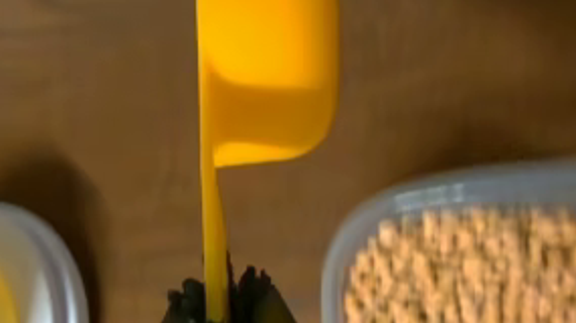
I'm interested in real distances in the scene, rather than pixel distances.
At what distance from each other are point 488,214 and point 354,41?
13.5 centimetres

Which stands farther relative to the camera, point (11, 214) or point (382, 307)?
point (11, 214)

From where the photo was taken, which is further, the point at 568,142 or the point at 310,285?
the point at 310,285

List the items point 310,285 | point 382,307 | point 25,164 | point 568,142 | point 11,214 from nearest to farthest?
point 382,307
point 568,142
point 310,285
point 11,214
point 25,164

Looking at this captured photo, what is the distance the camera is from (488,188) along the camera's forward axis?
9.98 inches

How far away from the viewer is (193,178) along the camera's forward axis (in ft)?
1.217

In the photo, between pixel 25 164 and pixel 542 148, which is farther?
pixel 25 164

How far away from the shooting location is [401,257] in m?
0.260

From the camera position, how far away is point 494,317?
9.96 inches

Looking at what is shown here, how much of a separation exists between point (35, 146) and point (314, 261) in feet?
0.660

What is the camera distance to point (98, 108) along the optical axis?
15.85 inches

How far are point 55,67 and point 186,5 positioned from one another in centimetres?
10.2

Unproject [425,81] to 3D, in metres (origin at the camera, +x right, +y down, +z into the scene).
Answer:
(0.068, -0.041, 0.340)

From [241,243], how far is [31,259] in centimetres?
11.6

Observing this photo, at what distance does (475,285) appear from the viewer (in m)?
0.256

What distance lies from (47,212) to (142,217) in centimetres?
7.0

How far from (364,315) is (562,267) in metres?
0.073

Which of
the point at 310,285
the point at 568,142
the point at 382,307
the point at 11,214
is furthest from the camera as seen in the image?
the point at 11,214

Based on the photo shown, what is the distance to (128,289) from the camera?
0.369m

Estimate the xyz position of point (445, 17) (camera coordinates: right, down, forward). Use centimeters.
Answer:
(8.0, -7.5, 34.3)

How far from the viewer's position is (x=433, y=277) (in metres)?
0.258

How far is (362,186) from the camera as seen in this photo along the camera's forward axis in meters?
0.338

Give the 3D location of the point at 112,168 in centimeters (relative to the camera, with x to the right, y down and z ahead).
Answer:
(-10.7, 0.4, 39.0)
